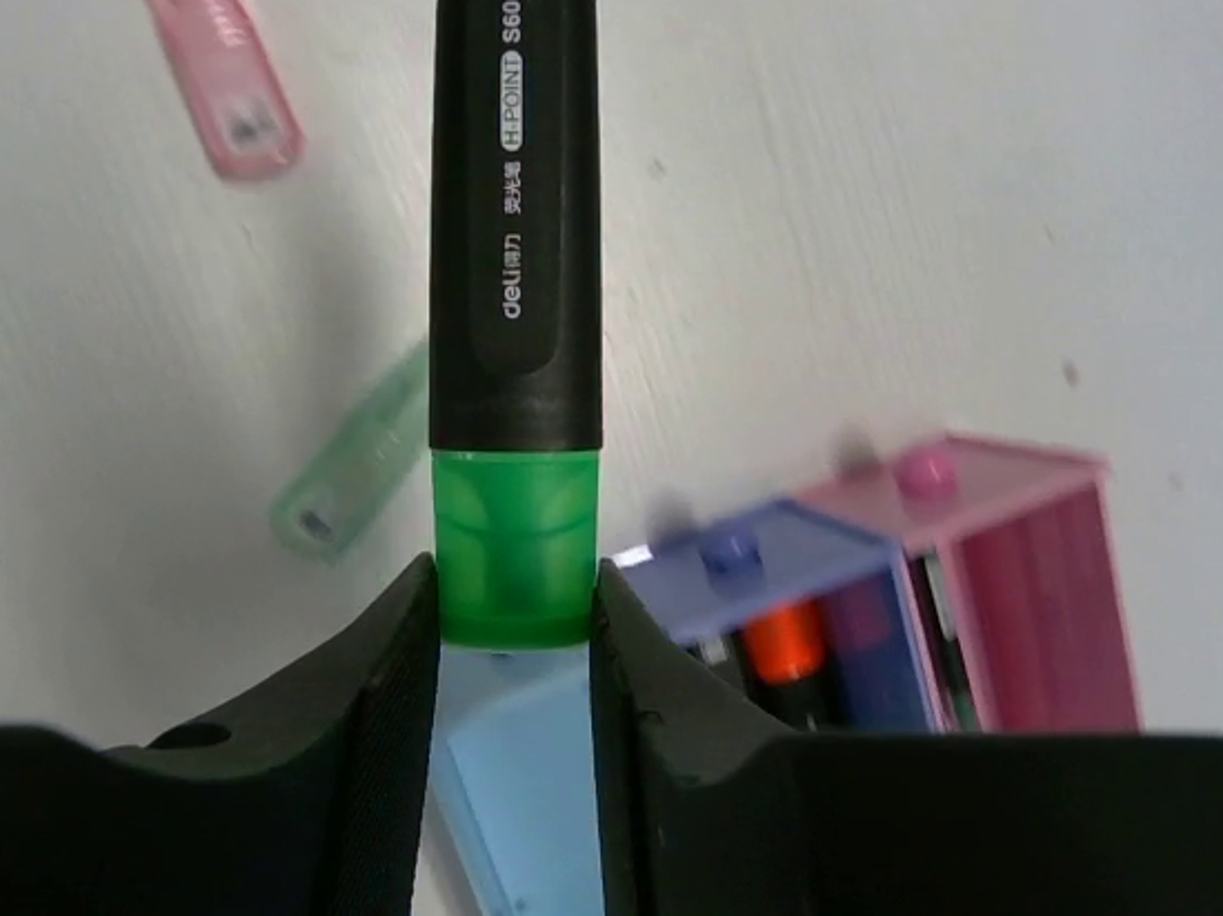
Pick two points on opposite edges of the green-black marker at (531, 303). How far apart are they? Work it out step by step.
Actual size ≈ 2.4 cm
Opposite edges: (432, 303), (599, 303)
Size in the image = 599 − 432 = 167 px
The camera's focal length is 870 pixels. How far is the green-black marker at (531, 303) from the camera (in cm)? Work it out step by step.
Depth = focal length × actual size ÷ size in the image = 870 × 2.4 ÷ 167 = 12.5 cm
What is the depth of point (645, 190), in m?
0.293
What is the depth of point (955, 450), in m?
0.315
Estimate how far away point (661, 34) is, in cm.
28.5
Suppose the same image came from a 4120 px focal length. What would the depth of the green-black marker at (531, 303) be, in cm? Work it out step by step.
Depth = focal length × actual size ÷ size in the image = 4120 × 2.4 ÷ 167 = 59.2 cm
